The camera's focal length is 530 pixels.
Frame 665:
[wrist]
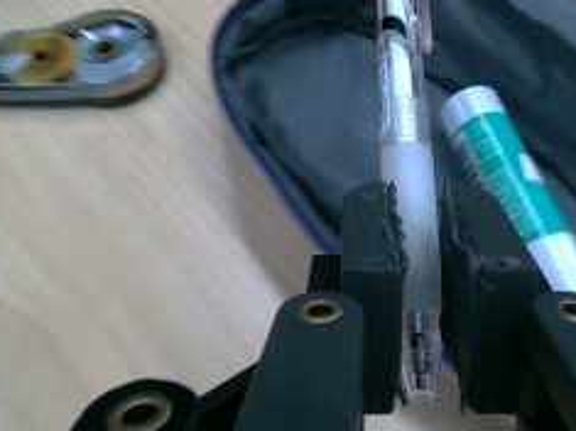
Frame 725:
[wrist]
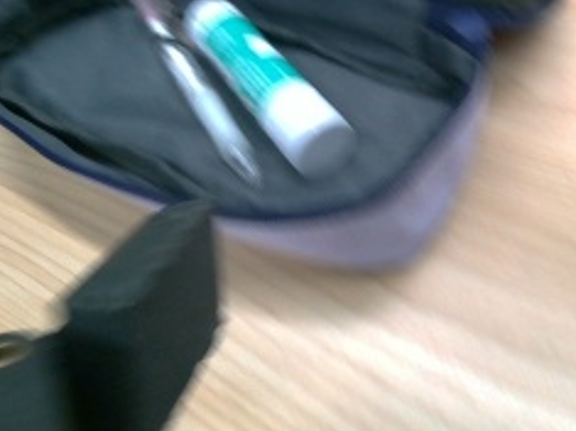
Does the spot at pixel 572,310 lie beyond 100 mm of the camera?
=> Yes
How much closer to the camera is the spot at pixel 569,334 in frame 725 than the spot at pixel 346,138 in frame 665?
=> 57 mm
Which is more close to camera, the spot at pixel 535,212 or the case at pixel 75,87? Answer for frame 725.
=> The spot at pixel 535,212
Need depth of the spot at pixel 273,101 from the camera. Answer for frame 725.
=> About 202 mm
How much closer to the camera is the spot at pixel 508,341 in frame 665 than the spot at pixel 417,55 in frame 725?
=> 145 mm
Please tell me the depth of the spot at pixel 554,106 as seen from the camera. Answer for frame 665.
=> About 205 mm
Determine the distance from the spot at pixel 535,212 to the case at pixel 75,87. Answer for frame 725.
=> About 201 mm
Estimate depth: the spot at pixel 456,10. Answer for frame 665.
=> About 225 mm
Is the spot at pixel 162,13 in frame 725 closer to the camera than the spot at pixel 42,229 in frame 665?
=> No
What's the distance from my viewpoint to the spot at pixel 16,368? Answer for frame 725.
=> About 64 mm
